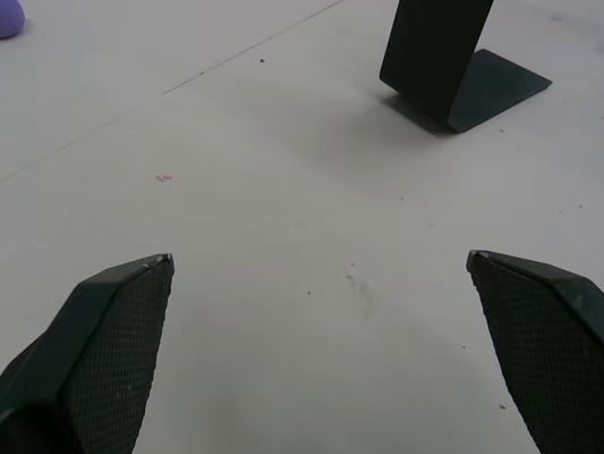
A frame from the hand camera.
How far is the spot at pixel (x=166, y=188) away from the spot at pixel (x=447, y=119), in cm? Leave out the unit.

15.6

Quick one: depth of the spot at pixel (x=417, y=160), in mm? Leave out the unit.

244

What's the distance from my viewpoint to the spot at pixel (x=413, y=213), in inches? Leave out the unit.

8.4

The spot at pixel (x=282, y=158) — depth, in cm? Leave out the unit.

23.9

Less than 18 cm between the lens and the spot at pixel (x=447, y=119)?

no

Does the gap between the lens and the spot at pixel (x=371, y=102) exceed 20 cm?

yes

